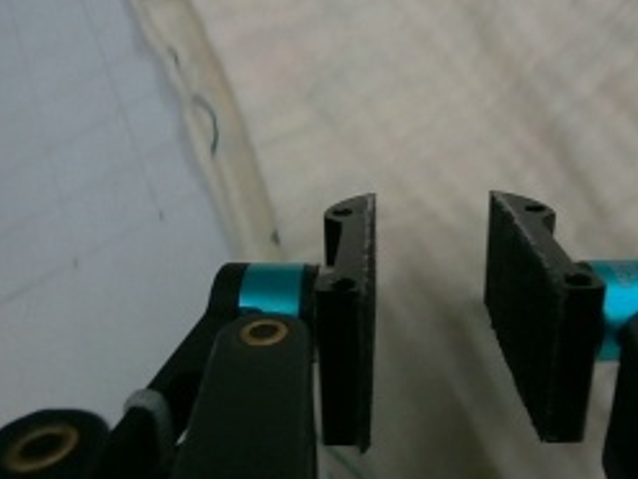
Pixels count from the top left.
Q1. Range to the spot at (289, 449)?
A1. 52 mm

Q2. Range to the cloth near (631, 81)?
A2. 124 mm

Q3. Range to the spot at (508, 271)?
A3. 85 mm

